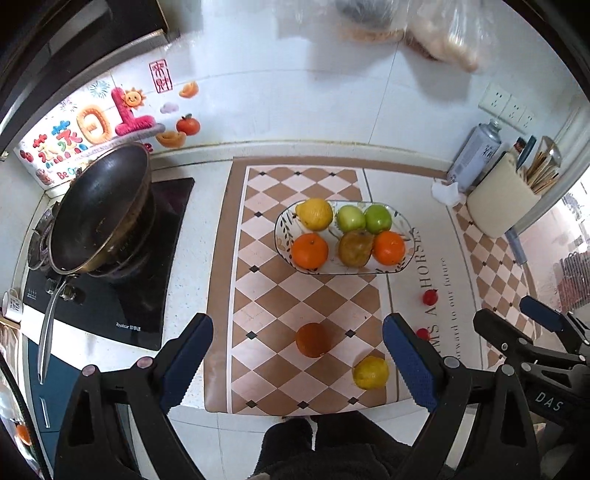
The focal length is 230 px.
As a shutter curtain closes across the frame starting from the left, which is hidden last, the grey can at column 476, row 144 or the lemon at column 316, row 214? the grey can
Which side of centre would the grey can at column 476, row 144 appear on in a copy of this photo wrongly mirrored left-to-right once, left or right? left
